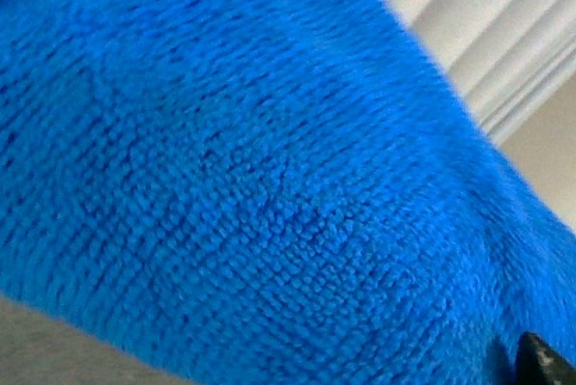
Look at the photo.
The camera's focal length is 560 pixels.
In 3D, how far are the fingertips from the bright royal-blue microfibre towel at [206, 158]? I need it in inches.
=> 2.0 inches
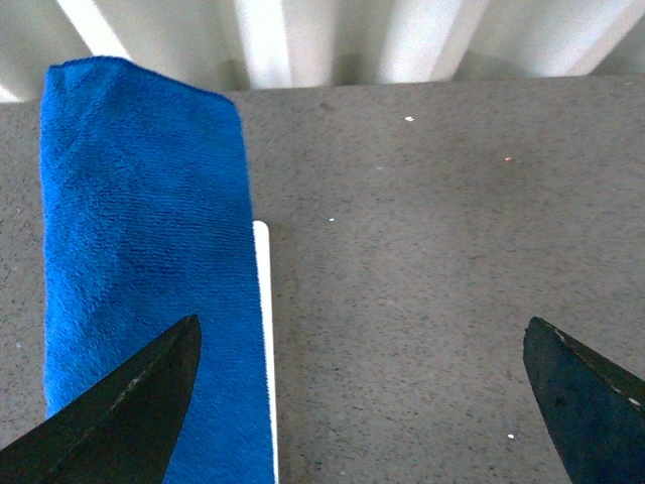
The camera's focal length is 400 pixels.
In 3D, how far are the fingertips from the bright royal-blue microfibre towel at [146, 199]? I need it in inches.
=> 6.0 inches
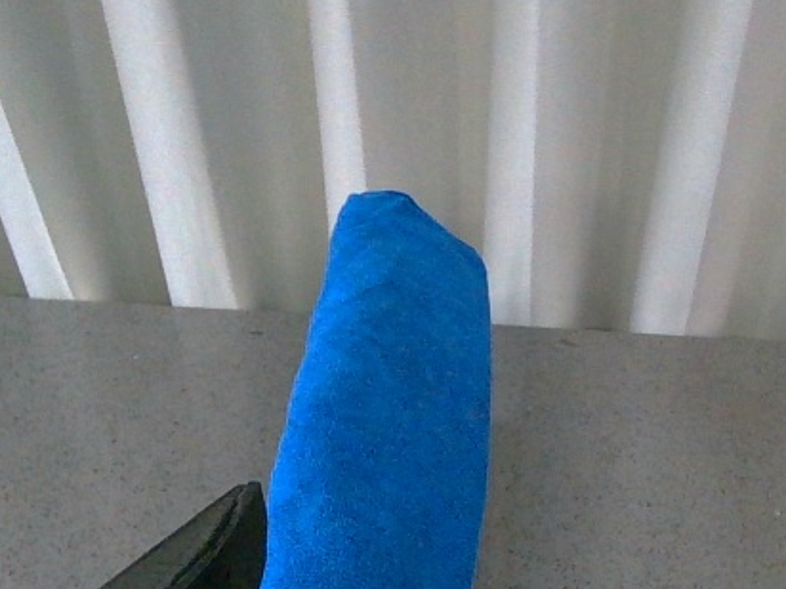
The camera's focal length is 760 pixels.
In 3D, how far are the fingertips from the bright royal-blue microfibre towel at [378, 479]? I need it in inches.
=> 8.4 inches
